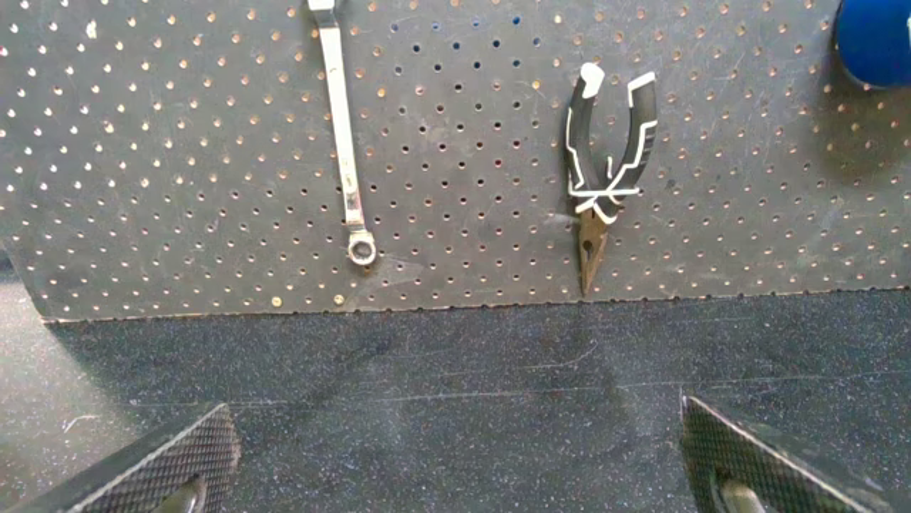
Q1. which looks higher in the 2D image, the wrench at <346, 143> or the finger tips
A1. The wrench at <346, 143>.

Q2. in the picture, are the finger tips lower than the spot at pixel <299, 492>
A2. No.

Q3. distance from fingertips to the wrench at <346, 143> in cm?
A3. Around 25.2 centimetres.

